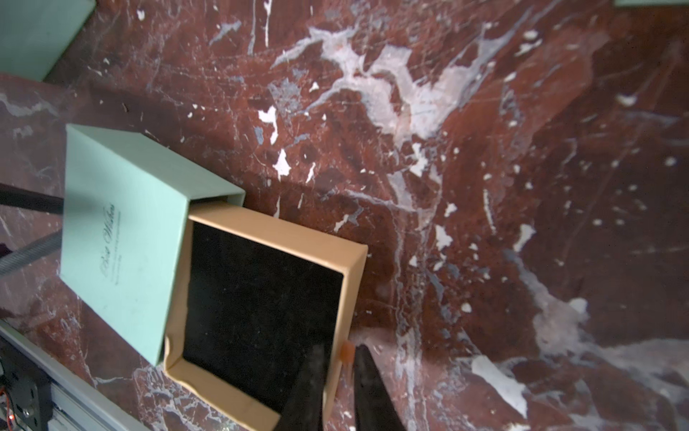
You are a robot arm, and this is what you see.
Operator: What distance is the spot at pixel [346, 146] from the camera at?
Robot: Approximately 11.2 cm.
Operator: So how much further back is the spot at pixel [131, 392] than the spot at pixel [375, 408], then?
Robot: Approximately 14.0 cm.
Operator: Determine whether the spot at pixel [285, 52] or the spot at pixel [535, 193] is closer to the camera.
Robot: The closer one is the spot at pixel [535, 193].
Operator: If I'm looking through this camera, how far away is the spot at pixel [612, 403]?
Robot: 8.9 cm, roughly.
Operator: Work out how far the spot at pixel [624, 234] is from the camera's viewpoint.
Robot: 8.2 cm or so.
Operator: Distance between the spot at pixel [535, 193] and the spot at pixel [285, 52] please
Robot: That's roughly 12.0 cm.
